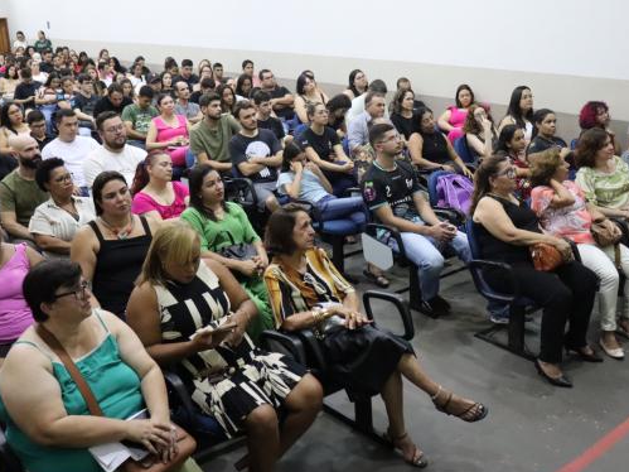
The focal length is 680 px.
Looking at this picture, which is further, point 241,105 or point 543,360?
point 241,105

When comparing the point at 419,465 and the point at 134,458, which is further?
the point at 419,465

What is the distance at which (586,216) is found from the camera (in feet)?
13.3

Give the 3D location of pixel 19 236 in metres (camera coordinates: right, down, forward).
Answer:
(-1.67, 0.00, 3.94)

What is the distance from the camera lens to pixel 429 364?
371cm

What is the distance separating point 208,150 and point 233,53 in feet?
19.9

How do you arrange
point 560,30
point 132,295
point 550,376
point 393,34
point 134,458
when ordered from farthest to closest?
point 393,34, point 560,30, point 550,376, point 132,295, point 134,458

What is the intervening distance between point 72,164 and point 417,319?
2.85 m

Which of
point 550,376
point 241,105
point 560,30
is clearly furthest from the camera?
point 560,30

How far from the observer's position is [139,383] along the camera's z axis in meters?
2.30

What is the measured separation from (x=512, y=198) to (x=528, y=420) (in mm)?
1275

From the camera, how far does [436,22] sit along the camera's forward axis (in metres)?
7.81

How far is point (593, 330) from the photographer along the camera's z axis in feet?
13.4

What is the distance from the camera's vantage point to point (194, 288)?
2643 mm

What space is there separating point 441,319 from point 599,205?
52.3 inches

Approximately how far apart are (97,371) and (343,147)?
433cm

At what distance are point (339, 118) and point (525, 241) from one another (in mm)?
3077

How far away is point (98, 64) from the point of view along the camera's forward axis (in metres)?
12.6

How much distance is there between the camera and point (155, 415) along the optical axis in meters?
2.21

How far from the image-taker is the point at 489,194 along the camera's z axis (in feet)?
12.3

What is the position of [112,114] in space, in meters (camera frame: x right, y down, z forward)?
(-1.44, -0.87, 4.93)

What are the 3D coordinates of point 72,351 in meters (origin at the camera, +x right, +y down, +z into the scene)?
(-0.76, 0.36, 2.18)

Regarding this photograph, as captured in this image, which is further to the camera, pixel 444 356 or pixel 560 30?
pixel 560 30
